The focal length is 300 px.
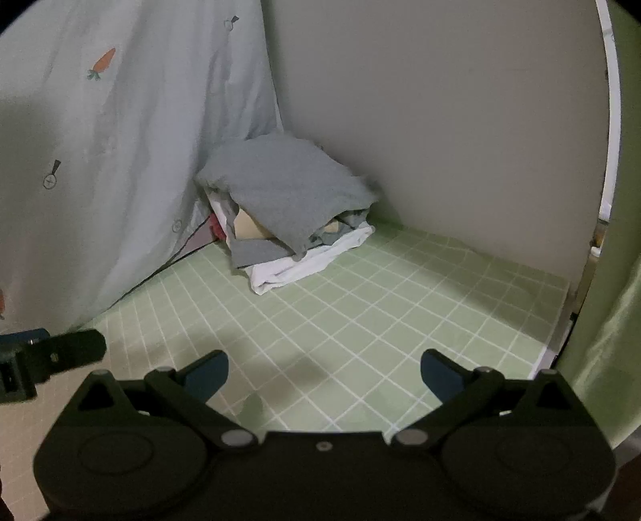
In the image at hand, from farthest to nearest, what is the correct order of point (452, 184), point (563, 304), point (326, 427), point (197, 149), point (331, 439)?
point (197, 149)
point (452, 184)
point (563, 304)
point (326, 427)
point (331, 439)

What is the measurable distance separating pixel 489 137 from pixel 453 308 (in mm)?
242

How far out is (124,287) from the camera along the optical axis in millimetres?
558

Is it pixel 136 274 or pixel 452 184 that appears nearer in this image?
pixel 452 184

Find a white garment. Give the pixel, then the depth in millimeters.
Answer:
(304,264), 492 millimeters

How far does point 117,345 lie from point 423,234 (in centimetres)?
60.2

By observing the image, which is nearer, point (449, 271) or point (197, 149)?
point (449, 271)

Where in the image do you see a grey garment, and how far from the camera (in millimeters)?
[289,192], 457 millimeters

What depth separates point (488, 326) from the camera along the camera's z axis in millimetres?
333

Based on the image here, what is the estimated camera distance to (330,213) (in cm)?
45.2

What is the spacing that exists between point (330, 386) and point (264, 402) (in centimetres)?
7.7

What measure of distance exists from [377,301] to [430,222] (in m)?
0.199

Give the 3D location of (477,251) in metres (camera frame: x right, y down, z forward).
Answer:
(0.255, -0.040, 0.458)

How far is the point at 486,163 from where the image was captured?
35.9cm

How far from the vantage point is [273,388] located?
324mm

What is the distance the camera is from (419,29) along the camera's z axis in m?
0.301

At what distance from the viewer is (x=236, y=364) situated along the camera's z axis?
0.362 m

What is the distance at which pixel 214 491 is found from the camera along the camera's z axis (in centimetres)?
3.9

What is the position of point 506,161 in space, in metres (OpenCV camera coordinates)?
(0.246, -0.155, 0.332)
